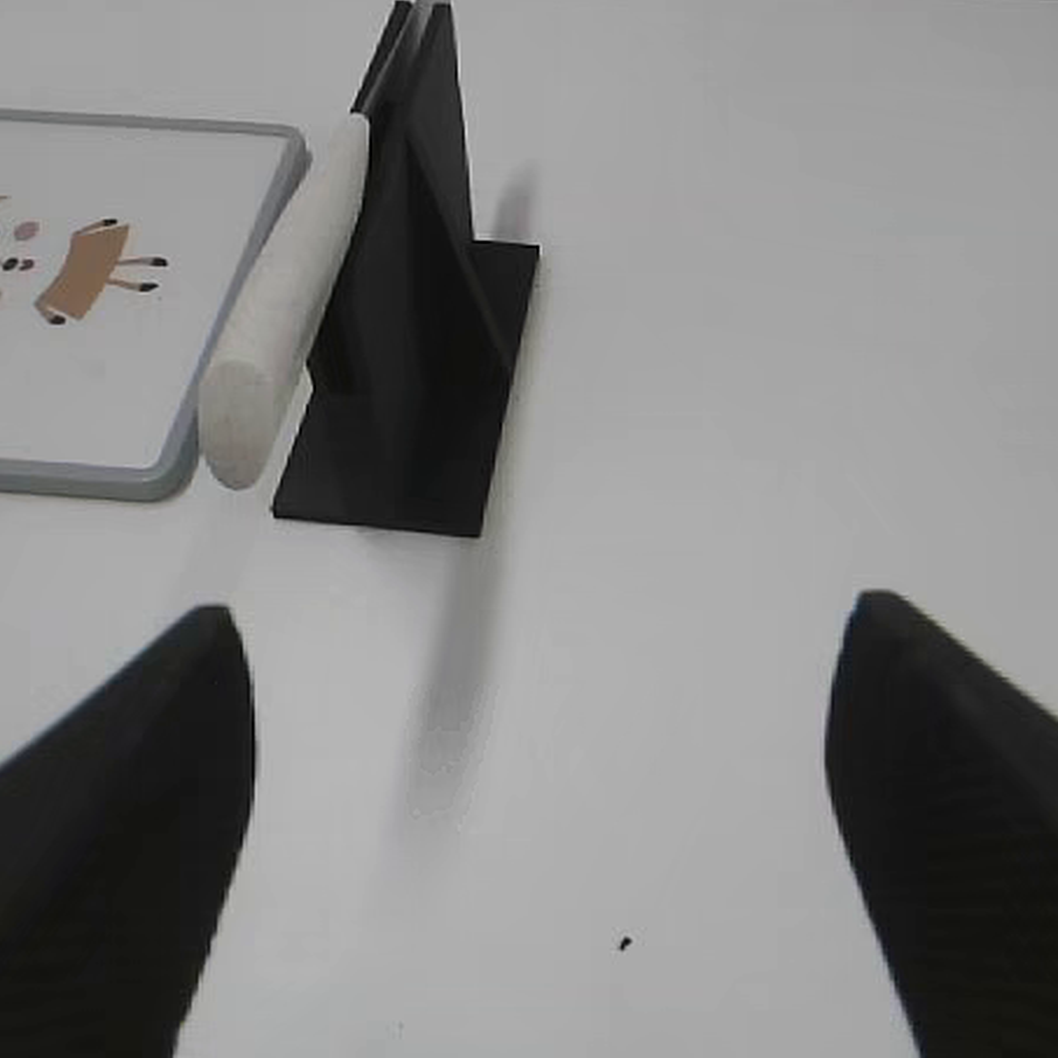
Q: How broad is the pale knife handle? Use mm. A rough figure will do. Digits only.
A: 21
Q: How far is the black holder located at [421, 332] from where the picture was taken? Use mm. A rough figure will do. Digits only.
A: 407
Q: Please tell me whether the cutting board or the pale knife handle is farther from the camera.
A: cutting board
